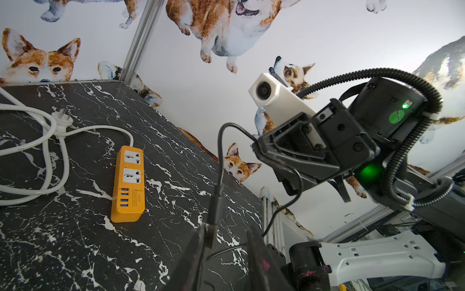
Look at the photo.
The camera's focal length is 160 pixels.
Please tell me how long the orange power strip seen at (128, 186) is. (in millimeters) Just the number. 159
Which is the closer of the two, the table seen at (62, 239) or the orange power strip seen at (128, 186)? table
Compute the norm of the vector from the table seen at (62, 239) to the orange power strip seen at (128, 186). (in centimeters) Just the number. 11.0
